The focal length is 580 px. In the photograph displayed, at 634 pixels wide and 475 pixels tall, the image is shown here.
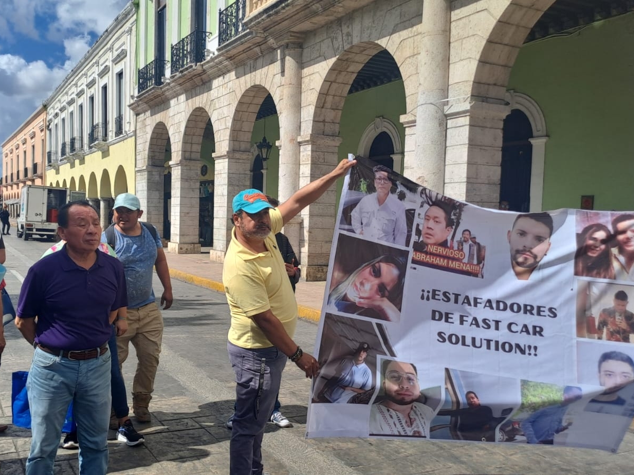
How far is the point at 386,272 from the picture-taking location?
3448 mm

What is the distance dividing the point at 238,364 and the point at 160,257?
6.10ft

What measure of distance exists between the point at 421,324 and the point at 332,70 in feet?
30.4

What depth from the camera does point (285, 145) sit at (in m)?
12.9

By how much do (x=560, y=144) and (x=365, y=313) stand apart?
8.96m

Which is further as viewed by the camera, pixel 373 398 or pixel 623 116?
pixel 623 116

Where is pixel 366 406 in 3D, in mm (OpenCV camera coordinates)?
(277, 947, 3267)

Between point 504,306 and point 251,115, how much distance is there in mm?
13132

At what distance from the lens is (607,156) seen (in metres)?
10.3

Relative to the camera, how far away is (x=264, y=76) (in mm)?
14126

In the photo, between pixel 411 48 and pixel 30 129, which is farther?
pixel 30 129

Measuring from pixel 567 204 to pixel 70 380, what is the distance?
9.99m

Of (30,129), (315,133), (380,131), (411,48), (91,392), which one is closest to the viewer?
(91,392)

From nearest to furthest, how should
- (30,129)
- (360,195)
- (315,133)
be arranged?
(360,195) < (315,133) < (30,129)

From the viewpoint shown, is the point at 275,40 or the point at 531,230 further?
the point at 275,40

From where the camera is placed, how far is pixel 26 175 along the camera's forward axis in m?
52.1

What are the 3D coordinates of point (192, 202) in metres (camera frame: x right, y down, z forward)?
(-4.23, -1.19, 19.43)

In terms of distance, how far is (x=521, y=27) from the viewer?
8302 mm

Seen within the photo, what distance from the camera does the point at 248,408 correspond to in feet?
9.96

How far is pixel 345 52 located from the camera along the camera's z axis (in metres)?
11.4

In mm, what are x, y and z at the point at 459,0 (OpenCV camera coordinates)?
(2085, -3496, 8653)

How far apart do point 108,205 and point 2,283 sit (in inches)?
1050

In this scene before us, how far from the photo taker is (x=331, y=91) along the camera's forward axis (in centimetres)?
1212
